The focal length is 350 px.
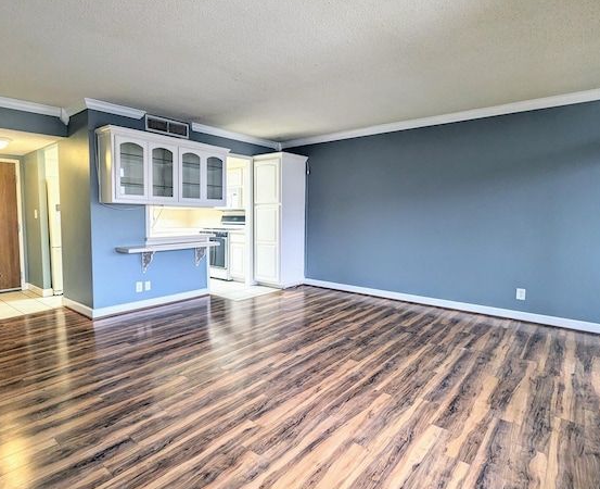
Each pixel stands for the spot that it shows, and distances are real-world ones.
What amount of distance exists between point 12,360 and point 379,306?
12.8 feet

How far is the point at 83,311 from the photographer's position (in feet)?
13.3

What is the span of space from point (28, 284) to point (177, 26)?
5.07 meters

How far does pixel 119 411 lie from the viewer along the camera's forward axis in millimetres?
2141

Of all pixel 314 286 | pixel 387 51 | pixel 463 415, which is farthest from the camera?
pixel 314 286

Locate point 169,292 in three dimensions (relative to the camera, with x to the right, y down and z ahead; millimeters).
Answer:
(-1741, 646, 4627)

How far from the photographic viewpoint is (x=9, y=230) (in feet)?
17.0

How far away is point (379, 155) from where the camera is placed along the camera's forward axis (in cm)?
510

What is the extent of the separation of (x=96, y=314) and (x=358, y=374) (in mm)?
2987

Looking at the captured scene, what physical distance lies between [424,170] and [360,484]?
3.95 meters

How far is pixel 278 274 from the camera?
5596 mm

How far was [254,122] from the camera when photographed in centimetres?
464

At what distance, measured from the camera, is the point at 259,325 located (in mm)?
3822

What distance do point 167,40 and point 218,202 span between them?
253 centimetres

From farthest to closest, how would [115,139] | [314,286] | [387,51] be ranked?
1. [314,286]
2. [115,139]
3. [387,51]

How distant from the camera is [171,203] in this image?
4.24m

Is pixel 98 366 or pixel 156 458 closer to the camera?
pixel 156 458

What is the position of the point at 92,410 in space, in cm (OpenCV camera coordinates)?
(-129, 103, 215)

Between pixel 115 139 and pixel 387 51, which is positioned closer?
pixel 387 51

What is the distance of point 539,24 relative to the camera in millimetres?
2296

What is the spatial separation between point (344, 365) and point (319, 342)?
52cm

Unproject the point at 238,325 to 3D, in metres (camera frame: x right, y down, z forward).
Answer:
(-0.68, 0.88, 3.81)

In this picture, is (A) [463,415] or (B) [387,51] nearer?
(A) [463,415]
